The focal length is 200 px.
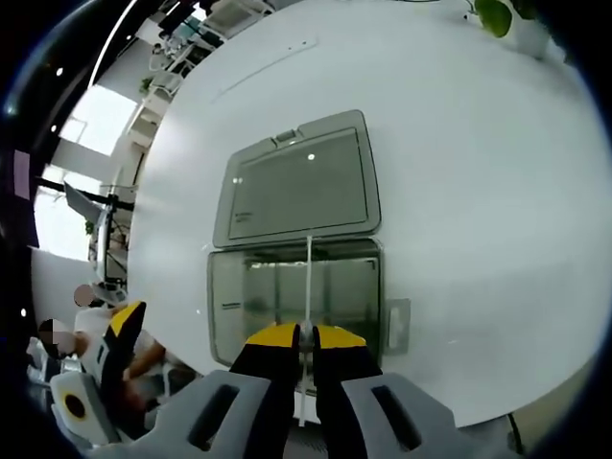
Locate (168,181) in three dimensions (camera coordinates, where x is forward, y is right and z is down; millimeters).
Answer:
(391, -325, -115)

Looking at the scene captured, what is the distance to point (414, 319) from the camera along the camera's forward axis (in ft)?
0.431

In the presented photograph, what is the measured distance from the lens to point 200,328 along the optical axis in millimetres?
245

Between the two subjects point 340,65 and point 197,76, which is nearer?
point 340,65

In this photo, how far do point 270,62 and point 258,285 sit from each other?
414 millimetres

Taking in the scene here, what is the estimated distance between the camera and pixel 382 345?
0.336 feet

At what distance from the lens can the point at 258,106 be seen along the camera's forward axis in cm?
27.6

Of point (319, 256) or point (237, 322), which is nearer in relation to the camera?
point (319, 256)

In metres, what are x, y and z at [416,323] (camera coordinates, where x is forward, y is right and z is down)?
(0.130, 0.087, 0.073)

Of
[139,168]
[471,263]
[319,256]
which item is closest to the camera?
[471,263]

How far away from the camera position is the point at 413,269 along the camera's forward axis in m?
0.140

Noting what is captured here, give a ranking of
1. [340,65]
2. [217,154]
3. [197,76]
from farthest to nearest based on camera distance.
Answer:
[197,76] → [217,154] → [340,65]

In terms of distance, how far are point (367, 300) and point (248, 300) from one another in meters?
0.128

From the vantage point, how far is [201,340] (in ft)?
0.786

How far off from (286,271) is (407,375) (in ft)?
0.489

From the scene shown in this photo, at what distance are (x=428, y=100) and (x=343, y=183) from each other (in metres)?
0.143

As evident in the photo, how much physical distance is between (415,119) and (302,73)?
0.653 feet

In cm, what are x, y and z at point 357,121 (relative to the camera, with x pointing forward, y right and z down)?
(15.5, 4.4, -9.5)

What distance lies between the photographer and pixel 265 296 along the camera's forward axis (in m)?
0.199

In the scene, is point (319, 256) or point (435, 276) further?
point (319, 256)

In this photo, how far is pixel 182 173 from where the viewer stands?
1.158 feet

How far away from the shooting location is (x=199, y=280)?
260 mm

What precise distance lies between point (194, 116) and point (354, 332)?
0.573 m
